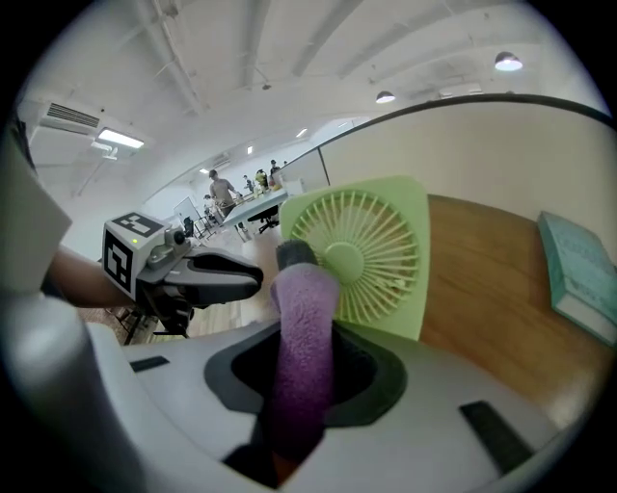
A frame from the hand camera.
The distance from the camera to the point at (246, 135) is 292.1 centimeters.
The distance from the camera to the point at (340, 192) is 11.0 centimeters.
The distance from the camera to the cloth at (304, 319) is 8.0 centimeters.
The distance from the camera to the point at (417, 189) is 8.6 centimeters.
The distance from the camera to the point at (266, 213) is 247.6 centimeters.
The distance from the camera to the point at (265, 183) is 209.6 centimeters.
